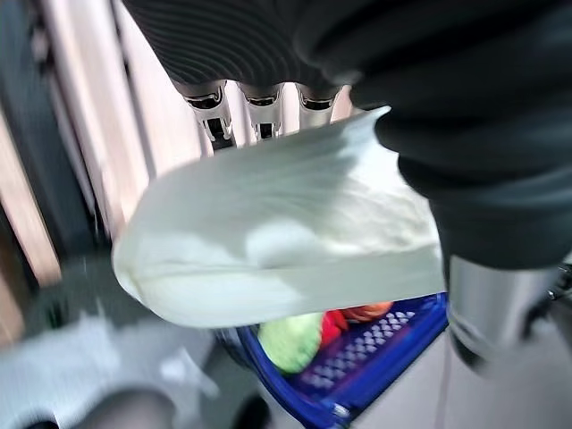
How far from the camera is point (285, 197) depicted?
0.392 ft

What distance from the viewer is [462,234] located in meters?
0.063

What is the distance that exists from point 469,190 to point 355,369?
43.7cm

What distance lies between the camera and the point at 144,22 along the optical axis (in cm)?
6.9

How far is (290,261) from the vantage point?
113mm

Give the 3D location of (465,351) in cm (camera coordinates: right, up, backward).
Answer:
(5.4, -3.7, -8.8)

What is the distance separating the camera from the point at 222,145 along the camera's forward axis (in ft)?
0.482

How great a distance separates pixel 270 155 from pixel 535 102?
100mm

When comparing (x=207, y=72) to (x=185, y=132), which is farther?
(x=185, y=132)

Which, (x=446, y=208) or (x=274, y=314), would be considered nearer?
(x=446, y=208)

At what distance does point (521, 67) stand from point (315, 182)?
8.2 centimetres

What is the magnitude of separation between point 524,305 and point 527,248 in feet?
0.063

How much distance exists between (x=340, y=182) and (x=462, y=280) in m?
0.057

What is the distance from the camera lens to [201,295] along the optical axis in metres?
0.121

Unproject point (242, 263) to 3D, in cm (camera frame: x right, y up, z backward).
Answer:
(-2.0, -1.3, -11.6)

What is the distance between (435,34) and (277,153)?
0.091 metres

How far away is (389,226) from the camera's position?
0.107m

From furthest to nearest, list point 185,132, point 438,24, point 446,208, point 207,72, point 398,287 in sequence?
point 185,132
point 398,287
point 207,72
point 446,208
point 438,24

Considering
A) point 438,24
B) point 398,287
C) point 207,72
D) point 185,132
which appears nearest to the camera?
point 438,24

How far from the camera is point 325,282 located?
115mm

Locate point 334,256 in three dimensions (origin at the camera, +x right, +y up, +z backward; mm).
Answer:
(17, -10, -110)

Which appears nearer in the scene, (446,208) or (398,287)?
(446,208)

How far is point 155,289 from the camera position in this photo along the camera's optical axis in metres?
0.121
